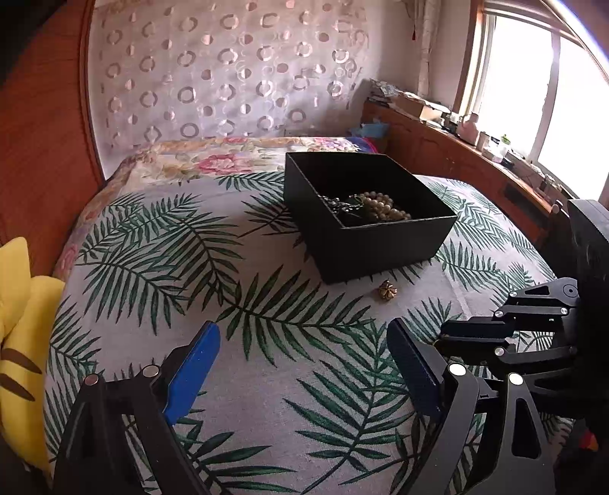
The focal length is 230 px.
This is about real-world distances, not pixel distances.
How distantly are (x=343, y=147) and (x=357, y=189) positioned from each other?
115.0cm

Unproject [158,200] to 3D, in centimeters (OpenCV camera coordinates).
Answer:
(-17.9, -7.3, 24.1)

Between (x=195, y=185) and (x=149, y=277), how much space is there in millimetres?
152

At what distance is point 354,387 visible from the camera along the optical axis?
12.8cm

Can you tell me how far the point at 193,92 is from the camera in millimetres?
1344

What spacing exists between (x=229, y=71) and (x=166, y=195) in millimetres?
1805

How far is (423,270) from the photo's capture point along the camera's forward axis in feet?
0.673

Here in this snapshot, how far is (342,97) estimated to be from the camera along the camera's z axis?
1.734 meters

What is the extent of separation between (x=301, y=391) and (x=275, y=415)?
0.072 feet

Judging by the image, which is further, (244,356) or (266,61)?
(266,61)

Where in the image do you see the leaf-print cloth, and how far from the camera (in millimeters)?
(267, 385), 124 millimeters

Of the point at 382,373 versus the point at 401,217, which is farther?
the point at 401,217

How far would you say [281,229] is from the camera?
22.3 cm

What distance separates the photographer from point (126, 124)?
4.147 ft

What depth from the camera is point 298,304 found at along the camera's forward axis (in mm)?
166

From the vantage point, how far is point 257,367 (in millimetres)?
131

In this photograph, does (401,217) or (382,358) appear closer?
(382,358)

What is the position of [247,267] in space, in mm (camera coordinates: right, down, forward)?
(-45, 6, 185)
